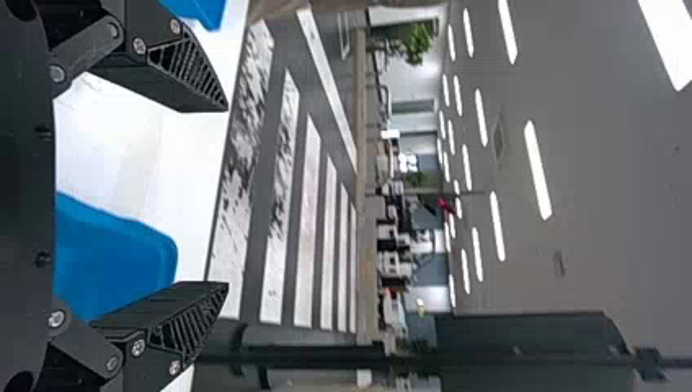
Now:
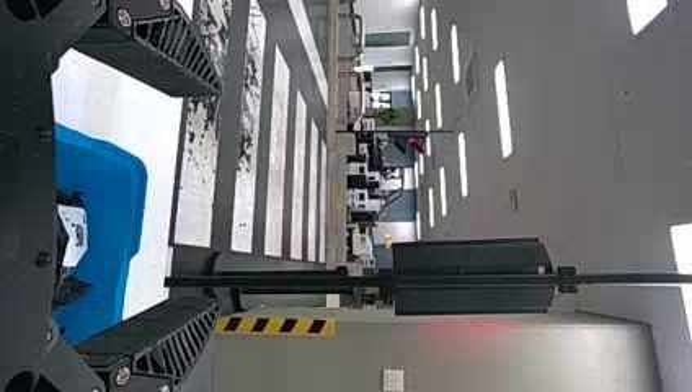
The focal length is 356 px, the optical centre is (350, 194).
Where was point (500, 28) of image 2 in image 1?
[525, 91]
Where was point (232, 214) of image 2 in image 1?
[262, 282]
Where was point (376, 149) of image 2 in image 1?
[405, 212]
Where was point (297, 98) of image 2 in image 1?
[328, 164]
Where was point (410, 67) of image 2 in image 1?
[436, 132]
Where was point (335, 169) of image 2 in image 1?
[365, 233]
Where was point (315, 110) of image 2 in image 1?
[345, 175]
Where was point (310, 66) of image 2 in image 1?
[340, 133]
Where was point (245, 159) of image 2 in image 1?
[276, 224]
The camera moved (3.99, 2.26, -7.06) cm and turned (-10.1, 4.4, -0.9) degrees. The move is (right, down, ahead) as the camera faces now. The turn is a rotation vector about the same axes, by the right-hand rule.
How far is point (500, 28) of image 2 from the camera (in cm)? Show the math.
In image 1: (525, 91)
Lens distortion: small
With the camera's turn undone = (525, 91) rotated by (10.1, -4.4, 0.9) degrees = (505, 26)
Disparity in x = 505 − 500 = 5 px, too small to triangulate
Estimated depth ≈ 449.3 cm
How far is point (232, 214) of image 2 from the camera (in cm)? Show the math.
In image 1: (262, 282)
Lens distortion: small
With the camera's turn undone = (262, 282) rotated by (10.1, -4.4, 0.9) degrees = (234, 217)
Disparity in y = 217 − 214 = 3 px, too small to triangulate
Estimated depth ≈ 262.9 cm
